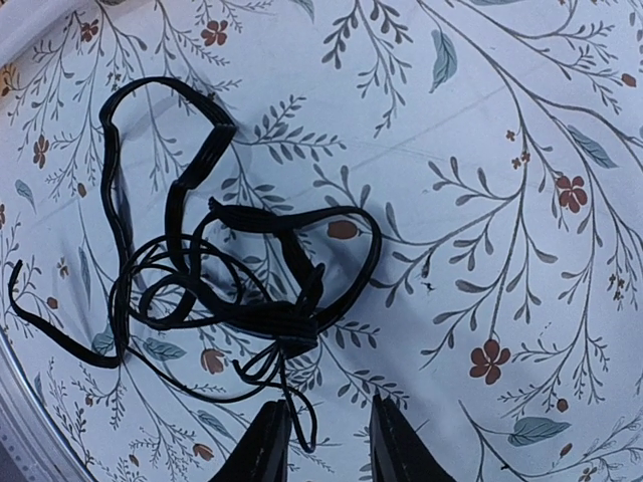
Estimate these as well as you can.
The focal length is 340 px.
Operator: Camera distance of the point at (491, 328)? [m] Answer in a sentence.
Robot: That's 0.12 m.
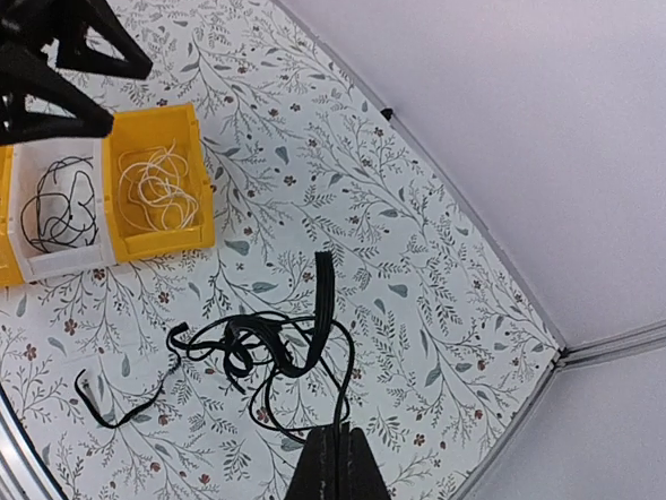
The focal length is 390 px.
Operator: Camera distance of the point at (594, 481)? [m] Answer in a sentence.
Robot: That's 0.34 m.
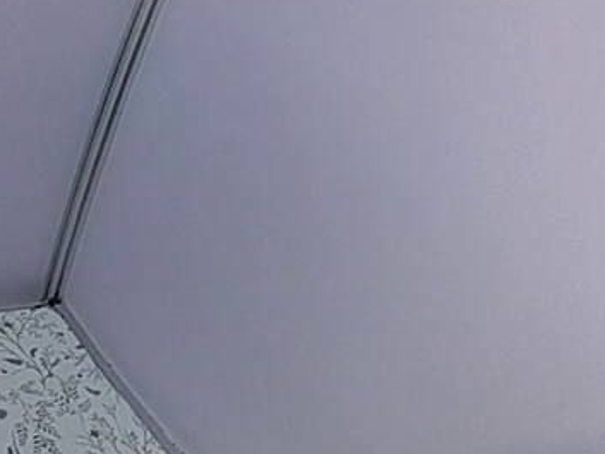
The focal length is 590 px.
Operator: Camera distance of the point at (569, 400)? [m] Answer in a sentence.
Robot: That's 0.51 m.
